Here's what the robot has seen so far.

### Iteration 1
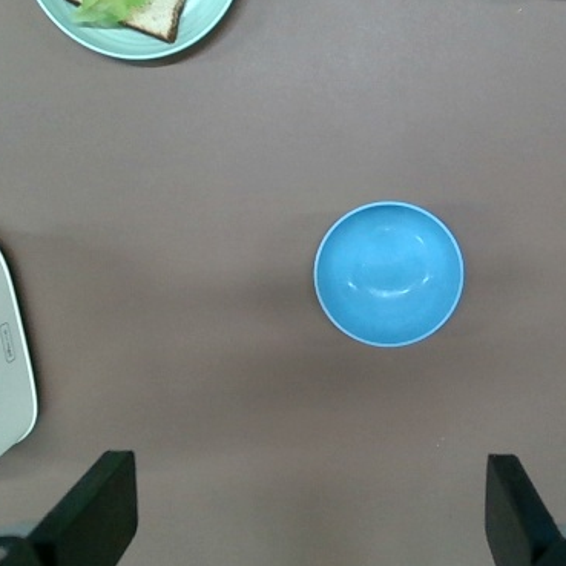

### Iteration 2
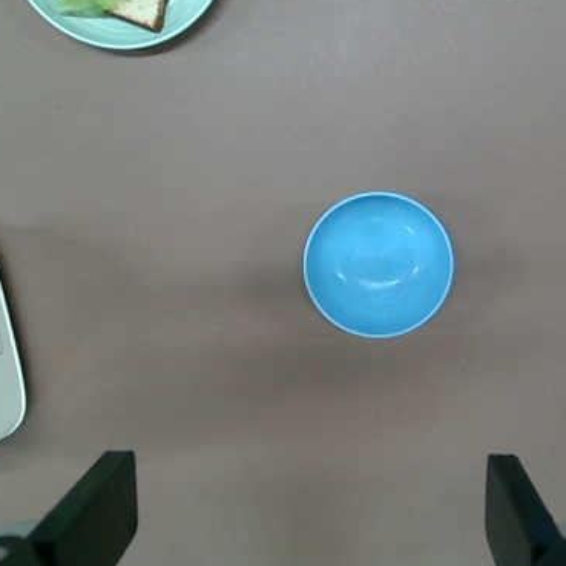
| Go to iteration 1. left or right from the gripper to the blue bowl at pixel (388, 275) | right |

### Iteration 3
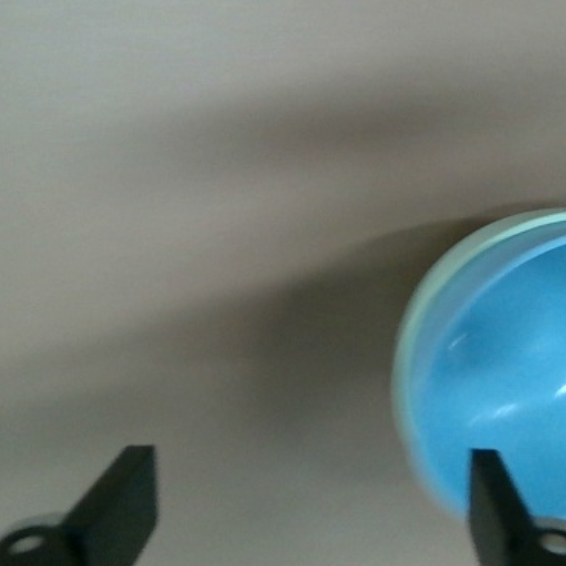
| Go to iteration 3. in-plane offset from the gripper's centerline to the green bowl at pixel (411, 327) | right 1.4 in and up 0.8 in |
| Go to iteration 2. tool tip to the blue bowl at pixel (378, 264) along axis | 16.1 in |
